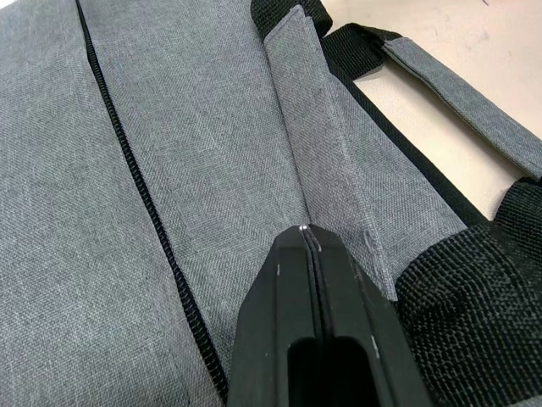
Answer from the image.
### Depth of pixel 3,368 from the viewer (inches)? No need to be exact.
~3 inches

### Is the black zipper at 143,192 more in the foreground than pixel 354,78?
yes

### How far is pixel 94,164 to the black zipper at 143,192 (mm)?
~22 millimeters

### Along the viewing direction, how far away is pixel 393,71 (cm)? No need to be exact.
~15 centimeters

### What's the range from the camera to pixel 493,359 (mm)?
~71 millimeters

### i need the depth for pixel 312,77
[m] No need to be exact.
~0.11 meters

